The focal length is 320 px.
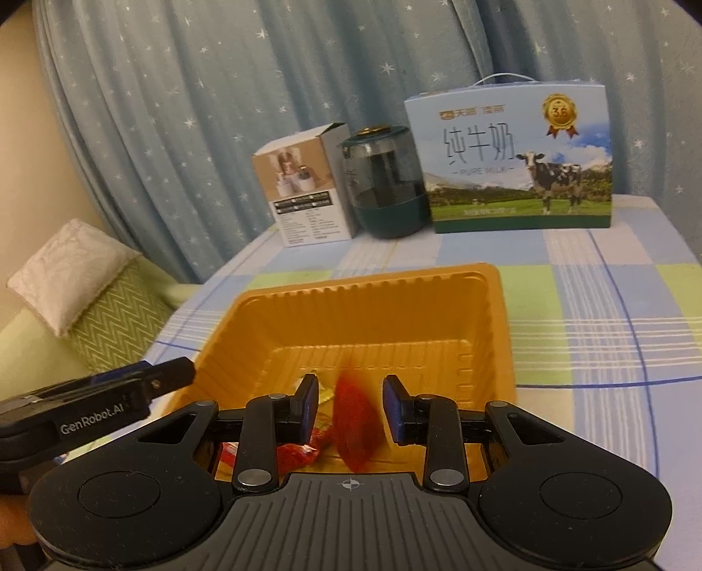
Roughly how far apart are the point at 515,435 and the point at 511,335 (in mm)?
238

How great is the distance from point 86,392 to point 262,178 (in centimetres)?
48.1

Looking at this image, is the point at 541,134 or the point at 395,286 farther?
the point at 541,134

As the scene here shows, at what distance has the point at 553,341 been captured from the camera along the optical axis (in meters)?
0.255

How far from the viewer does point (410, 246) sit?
1.509 ft

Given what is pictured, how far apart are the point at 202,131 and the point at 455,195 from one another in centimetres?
70.2

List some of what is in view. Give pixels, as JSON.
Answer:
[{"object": "blurred red packet", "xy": [356, 428]}]

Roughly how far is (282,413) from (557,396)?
223 millimetres

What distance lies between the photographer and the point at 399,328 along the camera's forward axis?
30.5 centimetres

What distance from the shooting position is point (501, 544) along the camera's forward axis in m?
0.038

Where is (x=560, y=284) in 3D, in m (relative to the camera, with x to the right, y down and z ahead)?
(0.228, -0.020, 0.303)

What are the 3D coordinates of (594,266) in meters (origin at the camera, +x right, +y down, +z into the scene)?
(0.285, -0.043, 0.304)

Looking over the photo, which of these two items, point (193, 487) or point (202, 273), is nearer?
point (193, 487)

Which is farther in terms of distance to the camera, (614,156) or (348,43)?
(348,43)

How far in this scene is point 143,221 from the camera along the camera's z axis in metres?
1.088

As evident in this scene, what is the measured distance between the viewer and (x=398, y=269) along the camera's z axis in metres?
0.424

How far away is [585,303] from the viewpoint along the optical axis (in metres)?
0.271

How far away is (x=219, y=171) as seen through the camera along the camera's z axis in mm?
814
